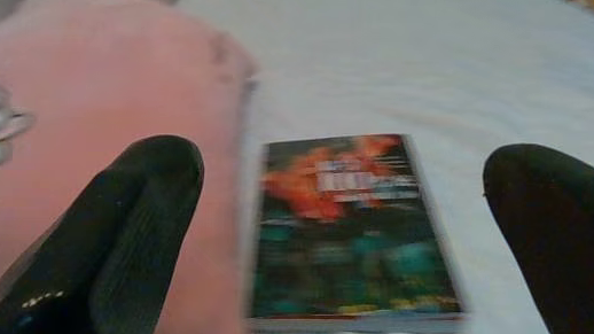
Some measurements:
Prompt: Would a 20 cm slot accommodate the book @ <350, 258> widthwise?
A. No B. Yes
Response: B. Yes

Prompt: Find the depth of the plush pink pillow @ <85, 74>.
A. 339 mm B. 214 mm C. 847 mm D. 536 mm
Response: A. 339 mm

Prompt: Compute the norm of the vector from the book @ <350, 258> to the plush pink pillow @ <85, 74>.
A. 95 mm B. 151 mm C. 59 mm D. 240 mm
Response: D. 240 mm

